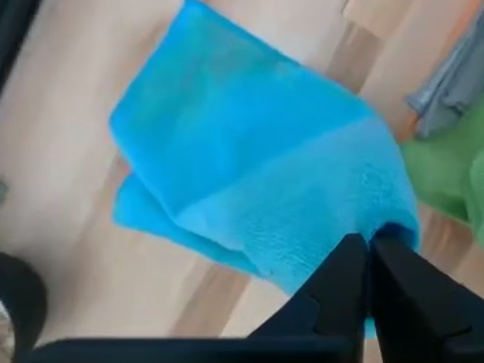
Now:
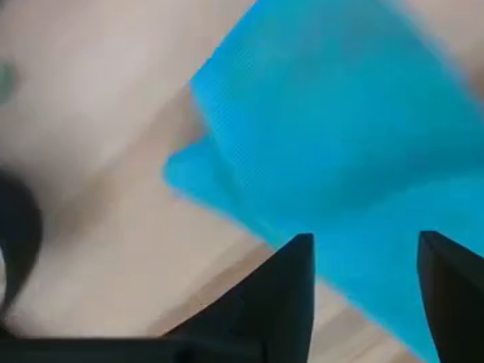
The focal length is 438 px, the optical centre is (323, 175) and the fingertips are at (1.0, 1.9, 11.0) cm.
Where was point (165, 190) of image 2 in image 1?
[128, 234]
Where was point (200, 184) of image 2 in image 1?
[143, 217]
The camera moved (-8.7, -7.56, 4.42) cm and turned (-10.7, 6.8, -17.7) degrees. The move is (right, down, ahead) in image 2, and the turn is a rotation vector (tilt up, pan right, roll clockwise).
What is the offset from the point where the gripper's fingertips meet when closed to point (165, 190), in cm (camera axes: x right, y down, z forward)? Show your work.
In image 1: (128, 234)
Lens distortion: small
Corrected for the turn = (128, 234) rotated by (10.7, -6.8, 17.7) degrees = (65, 79)
Shift in y = 79 − 190 = -111 px
Pixels from centre = 79 − 175 = -96 px
Depth = (focal length × move down − pixels from centre × move ahead) / shift = (438 × (-7.56) − (-96) × 4.42) / (-111) = (-3311.28 − (-424.32)) / (-111) = -2886.96 / (-111) = 26.0 cm
Right of the camera = (x − centre x) × depth / focal length = (165 − 323) × 26.0 / 438 = -9.4 cm
Down from the camera = (y − centre y) × depth / focal length = (190 − 175) × 26.0 / 438 = 0.9 cm
From the fingertips = (right, down, depth) − fingertips = (-9.4, 0.9, 26.0) − (1.0, 1.9, 11.0) = (-10.4, -1.0, 15.0) cm
Would closing now pinch that exact spot? no
